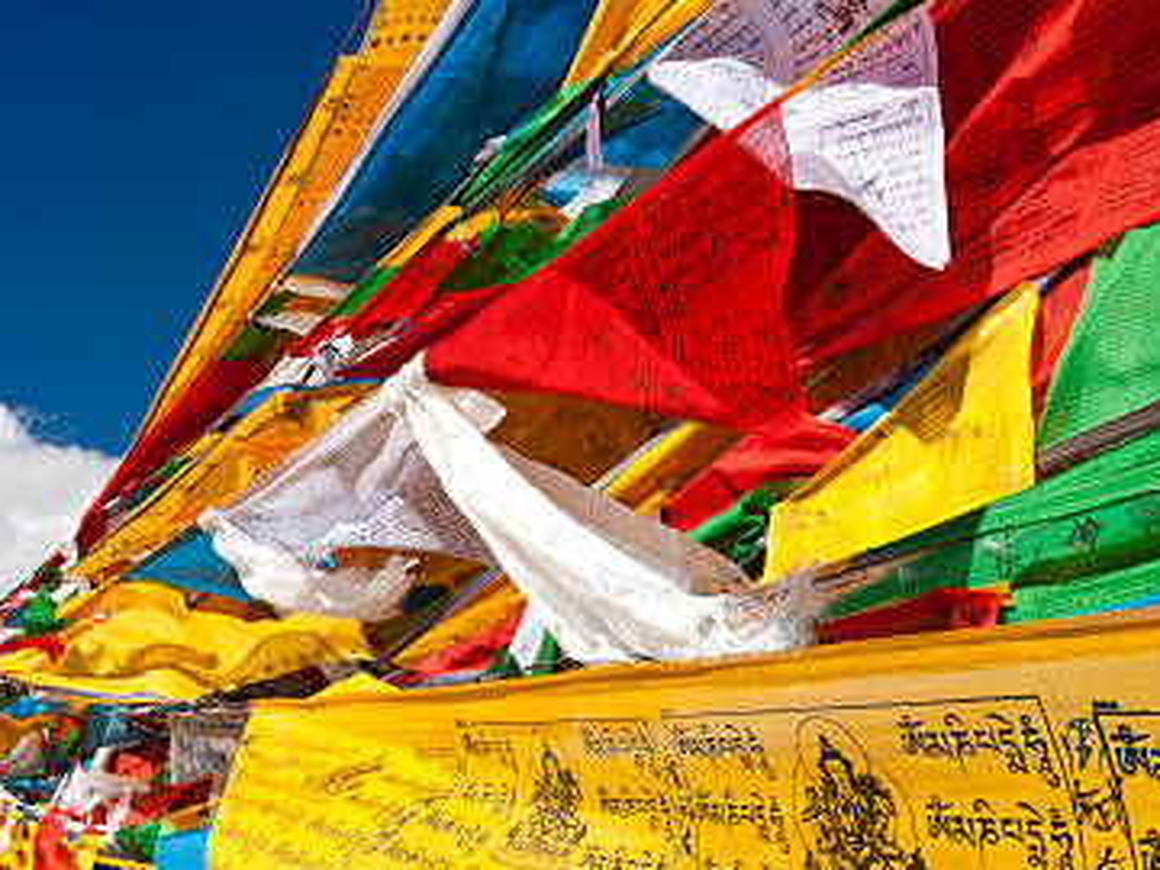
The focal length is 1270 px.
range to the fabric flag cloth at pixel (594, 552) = 4ft.
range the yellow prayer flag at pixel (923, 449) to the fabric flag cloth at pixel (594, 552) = 1ft.
